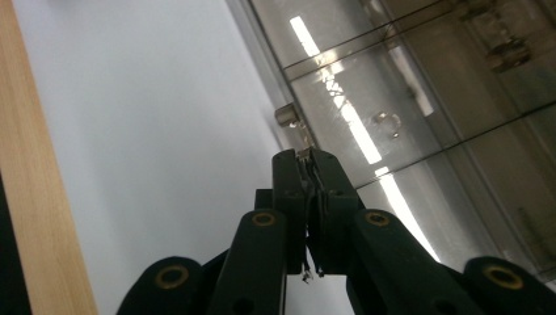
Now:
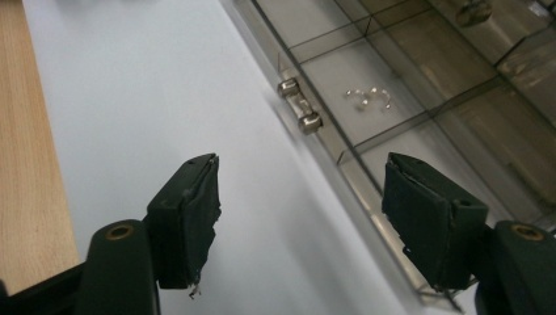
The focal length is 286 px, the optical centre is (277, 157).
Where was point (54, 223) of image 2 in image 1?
[64, 230]
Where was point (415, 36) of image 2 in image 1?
[442, 41]
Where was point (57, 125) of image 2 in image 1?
[55, 138]
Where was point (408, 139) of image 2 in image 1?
[413, 173]
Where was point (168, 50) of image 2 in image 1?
[162, 52]
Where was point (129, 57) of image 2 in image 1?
[122, 60]
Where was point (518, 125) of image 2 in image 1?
[542, 162]
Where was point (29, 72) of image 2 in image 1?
[25, 67]
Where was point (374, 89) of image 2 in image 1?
[383, 115]
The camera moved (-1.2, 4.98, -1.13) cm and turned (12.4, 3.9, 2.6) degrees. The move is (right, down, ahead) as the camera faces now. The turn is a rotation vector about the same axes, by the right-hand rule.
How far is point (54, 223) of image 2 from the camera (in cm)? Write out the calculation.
Same point in image 1: (64, 230)
Lens distortion: small
Corrected for the turn = (64, 230) rotated by (-12.4, -3.9, -2.6) degrees = (16, 320)
Shift in y = 320 - 223 = 97 px
Pixels from centre = 320 - 157 = 163 px
Depth = (focal length * move down - pixels from centre * move ahead) / shift = (286 * 4.98 - 163 * (-1.13)) / 97 = (1424.28 - (-184.19)) / 97 = 1608.47 / 97 = 16.6 cm
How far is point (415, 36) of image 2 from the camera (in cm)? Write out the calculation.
Same point in image 1: (442, 41)
Lens distortion: small
Corrected for the turn = (442, 41) rotated by (-12.4, -3.9, -2.6) degrees = (404, 105)
Shift in y = 105 - 36 = 69 px
Pixels from centre = 105 - 157 = -52 px
Depth = (focal length * move down - pixels from centre * move ahead) / shift = (286 * 4.98 - (-52) * (-1.13)) / 69 = (1424.28 - 58.76) / 69 = 1365.52 / 69 = 19.8 cm
